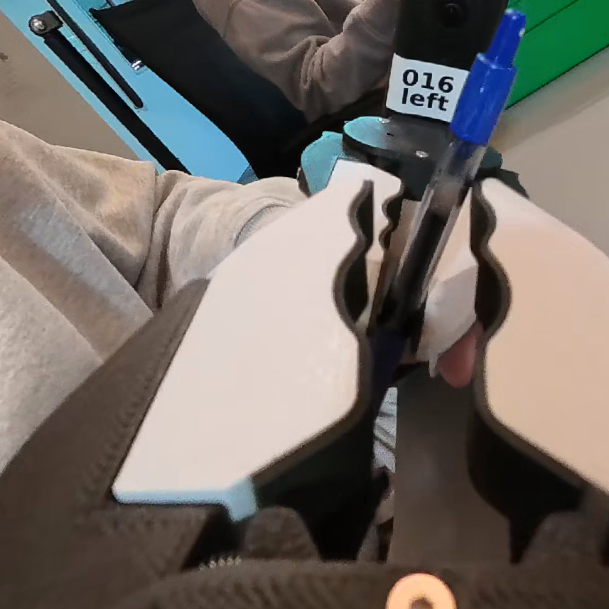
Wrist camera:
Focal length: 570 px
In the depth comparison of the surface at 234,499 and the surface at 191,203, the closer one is the surface at 234,499.
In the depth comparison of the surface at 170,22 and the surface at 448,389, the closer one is the surface at 448,389.
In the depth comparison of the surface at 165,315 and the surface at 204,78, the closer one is the surface at 165,315.
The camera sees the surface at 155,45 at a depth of 1164 mm.
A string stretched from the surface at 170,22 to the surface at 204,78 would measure 169 mm.
